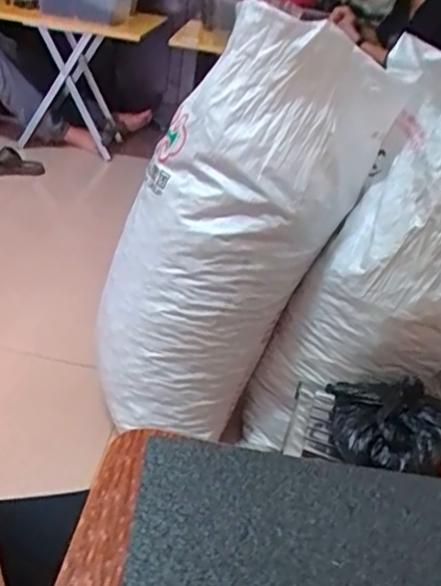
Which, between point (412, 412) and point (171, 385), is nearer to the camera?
point (412, 412)

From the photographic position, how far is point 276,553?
1.012 feet

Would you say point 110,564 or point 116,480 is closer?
point 110,564

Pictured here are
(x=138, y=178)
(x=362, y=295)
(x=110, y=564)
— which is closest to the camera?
(x=110, y=564)

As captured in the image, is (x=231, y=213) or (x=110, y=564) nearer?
(x=110, y=564)

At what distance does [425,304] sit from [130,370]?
0.470m

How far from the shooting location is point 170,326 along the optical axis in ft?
2.949

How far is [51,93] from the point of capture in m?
2.253

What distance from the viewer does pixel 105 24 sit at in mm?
2069

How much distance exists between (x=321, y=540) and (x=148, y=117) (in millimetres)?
2551

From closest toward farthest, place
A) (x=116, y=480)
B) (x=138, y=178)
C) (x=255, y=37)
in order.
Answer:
1. (x=116, y=480)
2. (x=255, y=37)
3. (x=138, y=178)

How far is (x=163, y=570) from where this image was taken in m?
0.288

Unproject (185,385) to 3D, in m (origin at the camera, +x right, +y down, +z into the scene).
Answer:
(-0.058, 0.151, 0.943)

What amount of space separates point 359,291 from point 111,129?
1.915 metres

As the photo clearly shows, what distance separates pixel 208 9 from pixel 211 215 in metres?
1.782

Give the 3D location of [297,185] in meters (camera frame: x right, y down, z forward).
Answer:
(0.110, -0.152, 0.824)

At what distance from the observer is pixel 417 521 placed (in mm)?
346

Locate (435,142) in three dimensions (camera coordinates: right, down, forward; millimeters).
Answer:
(293, -206, 797)

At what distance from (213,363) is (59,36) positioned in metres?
1.698

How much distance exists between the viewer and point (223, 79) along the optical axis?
78.9 centimetres

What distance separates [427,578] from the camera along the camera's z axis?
314 millimetres

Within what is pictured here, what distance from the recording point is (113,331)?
96.1 centimetres

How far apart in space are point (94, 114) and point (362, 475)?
7.544 ft
